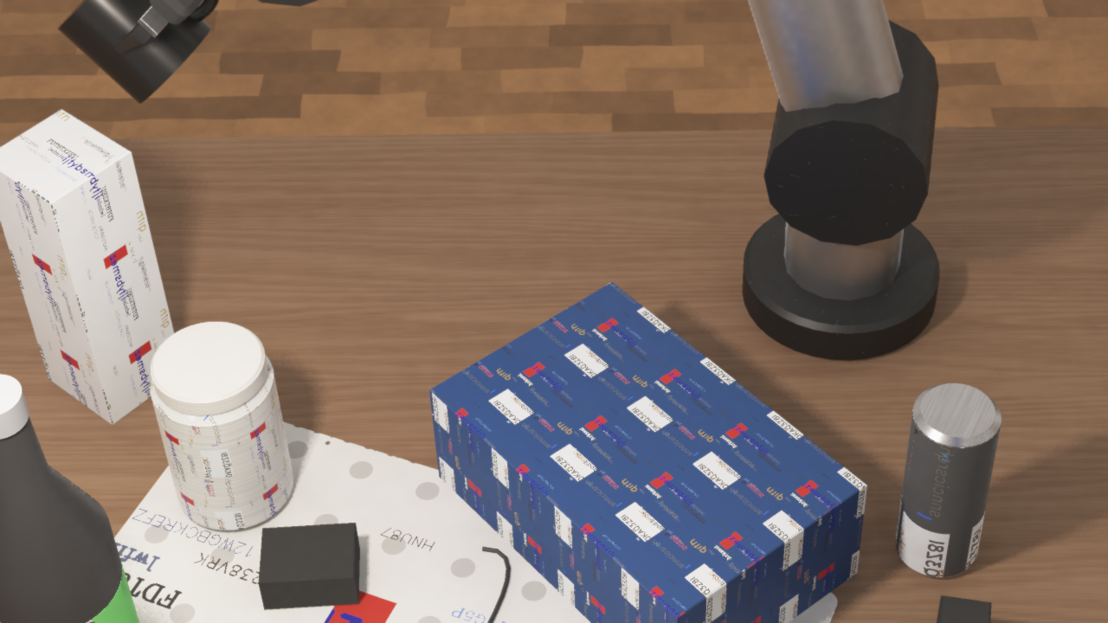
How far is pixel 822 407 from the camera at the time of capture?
1.389m

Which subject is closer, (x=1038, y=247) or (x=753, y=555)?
(x=753, y=555)

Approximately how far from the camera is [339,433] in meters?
1.387

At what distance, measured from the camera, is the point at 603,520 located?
1208 millimetres

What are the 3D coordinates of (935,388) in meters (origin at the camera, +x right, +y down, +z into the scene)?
(0.234, 0.047, 1.215)

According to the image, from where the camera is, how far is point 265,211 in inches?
61.42

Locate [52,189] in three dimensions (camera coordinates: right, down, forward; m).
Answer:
(-0.321, -0.078, 1.264)

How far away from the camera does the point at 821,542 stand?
122.3cm

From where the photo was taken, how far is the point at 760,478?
1.228m

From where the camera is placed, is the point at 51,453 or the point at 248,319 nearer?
the point at 51,453

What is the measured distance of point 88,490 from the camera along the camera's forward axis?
4.453 ft

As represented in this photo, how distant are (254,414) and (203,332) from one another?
6.6 centimetres

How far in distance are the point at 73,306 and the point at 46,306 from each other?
0.139 ft

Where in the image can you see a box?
(645,473)

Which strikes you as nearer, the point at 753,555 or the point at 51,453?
the point at 753,555

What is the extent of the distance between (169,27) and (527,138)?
333 mm

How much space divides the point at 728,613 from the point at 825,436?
217mm

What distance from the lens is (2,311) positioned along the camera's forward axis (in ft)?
4.884
